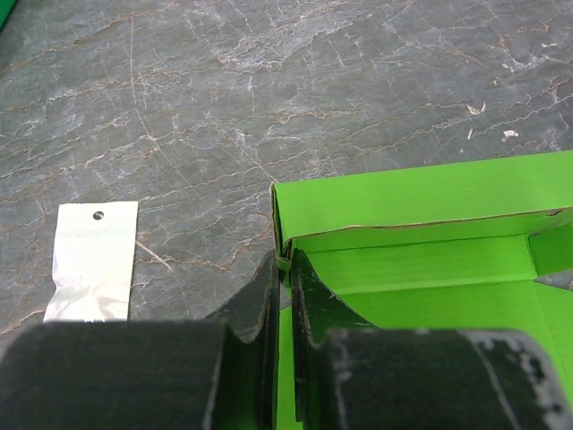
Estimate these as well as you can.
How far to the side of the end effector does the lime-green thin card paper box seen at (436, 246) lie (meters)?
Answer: right: 0.077 m
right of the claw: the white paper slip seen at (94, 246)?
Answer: nope
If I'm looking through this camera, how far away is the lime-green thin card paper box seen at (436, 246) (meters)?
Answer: 0.180 m
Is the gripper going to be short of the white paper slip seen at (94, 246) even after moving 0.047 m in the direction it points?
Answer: nope
